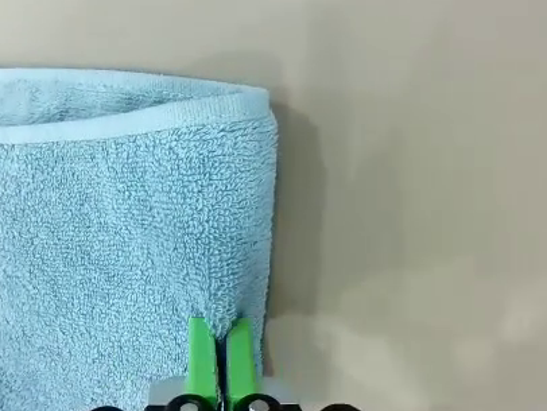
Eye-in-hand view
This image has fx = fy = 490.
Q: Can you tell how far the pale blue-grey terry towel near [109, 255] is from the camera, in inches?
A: approx. 6.6 in
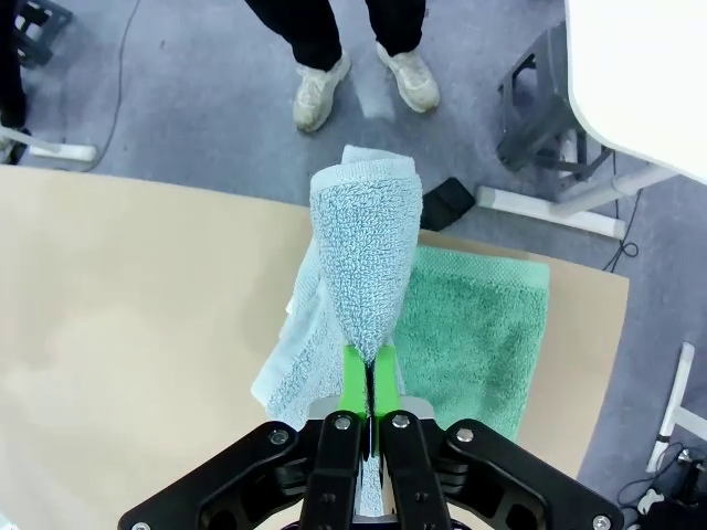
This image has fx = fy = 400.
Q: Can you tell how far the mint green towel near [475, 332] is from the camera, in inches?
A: approx. 11.8 in
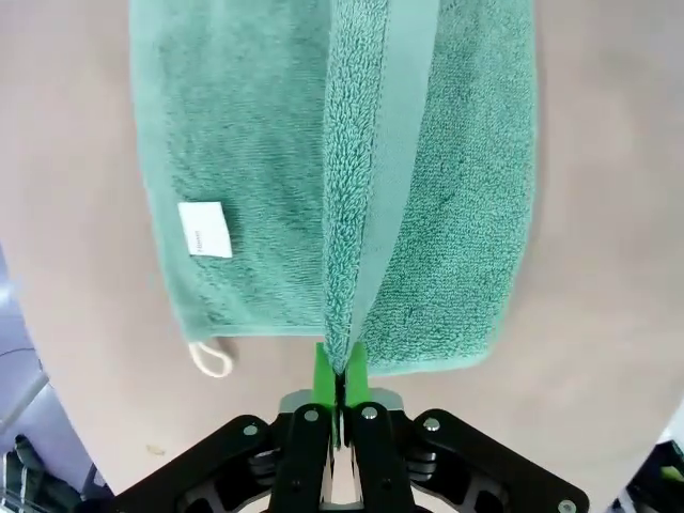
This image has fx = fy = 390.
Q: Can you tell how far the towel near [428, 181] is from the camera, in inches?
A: approx. 7.0 in
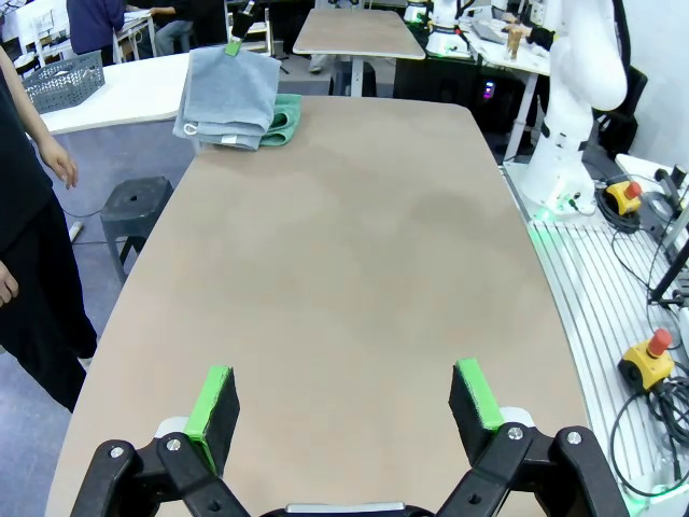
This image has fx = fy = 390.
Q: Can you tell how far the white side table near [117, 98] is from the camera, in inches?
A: approx. 39.1 in
